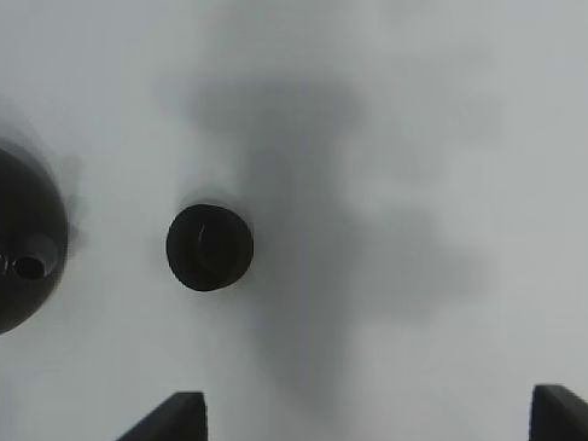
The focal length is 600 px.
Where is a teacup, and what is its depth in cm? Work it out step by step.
Position in the image: (209, 248)
Edge pixels: (166, 248), (252, 248)
Apparent span = 252 - 166 = 86 px
Physical span ≈ 4.4 cm
Depth = focal length · physical span / apparent span = 600 · 4.4 / 86 = 30.7 cm
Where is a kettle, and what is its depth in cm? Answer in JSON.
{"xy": [3, 242], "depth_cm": 29.1}
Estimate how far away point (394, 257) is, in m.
0.321
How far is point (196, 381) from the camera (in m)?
0.362
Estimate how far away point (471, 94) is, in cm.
30.3
